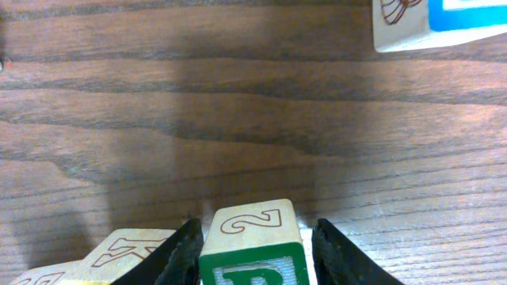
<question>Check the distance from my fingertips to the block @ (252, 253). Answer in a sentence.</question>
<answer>From the end effector fingertips to the block @ (252, 253) it is 2.3 centimeters.</answer>
